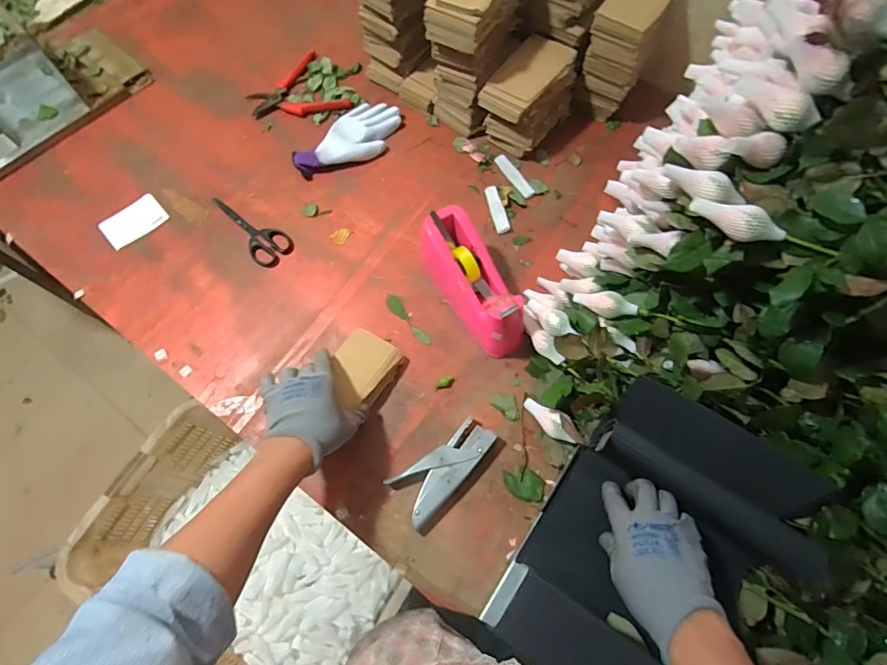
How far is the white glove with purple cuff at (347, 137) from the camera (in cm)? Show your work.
Edges: (299, 171), (400, 111)
Actual size across the view ≈ 20.4 cm
Size in pixels = √((400 - 299)² + (171 - 111)²) = 117 px
Focal length ≈ 470 px
Depth = focal length × actual size / size in pixels = 470 × 20.4 / 117 = 81.9 cm
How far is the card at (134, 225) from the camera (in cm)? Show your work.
Edges: (106, 239), (161, 205)
Actual size across the view ≈ 10.6 cm
Size in pixels = √((161 - 106)² + (239 - 205)²) = 65 px
Depth = focal length × actual size / size in pixels = 470 × 10.6 / 65 = 76.6 cm
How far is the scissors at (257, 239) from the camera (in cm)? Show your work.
Edges: (212, 200), (293, 241)
Actual size across the view ≈ 14.8 cm
Size in pixels = √((293 - 212)² + (241 - 200)²) = 91 px
Depth = focal length × actual size / size in pixels = 470 × 14.8 / 91 = 76.4 cm
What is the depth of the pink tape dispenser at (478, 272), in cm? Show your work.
Edges: (427, 215), (517, 349)
Actual size across the view ≈ 23.0 cm
Size in pixels = √((517 - 427)² + (349 - 215)²) = 161 px
Depth = focal length × actual size / size in pixels = 470 × 23.0 / 161 = 67.1 cm
